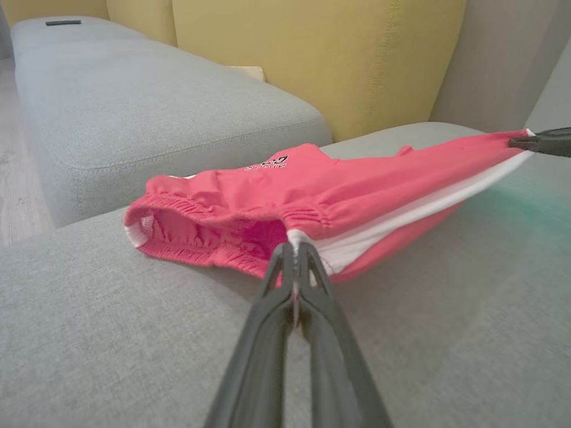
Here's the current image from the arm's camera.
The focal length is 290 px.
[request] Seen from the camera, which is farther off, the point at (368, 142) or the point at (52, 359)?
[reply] the point at (368, 142)
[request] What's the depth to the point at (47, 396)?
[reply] 14.2 cm
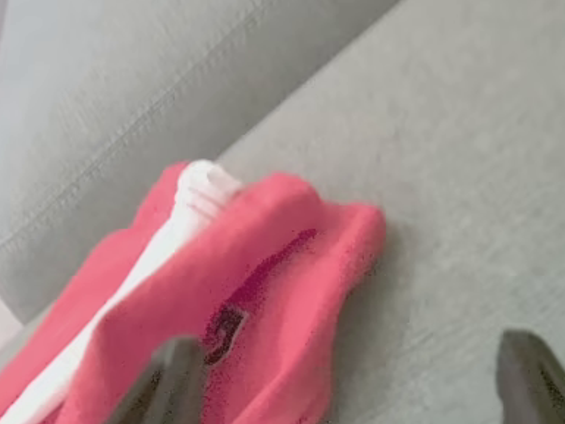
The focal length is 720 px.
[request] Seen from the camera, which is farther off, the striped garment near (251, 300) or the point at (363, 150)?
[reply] the point at (363, 150)
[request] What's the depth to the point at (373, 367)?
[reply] 16.5 cm
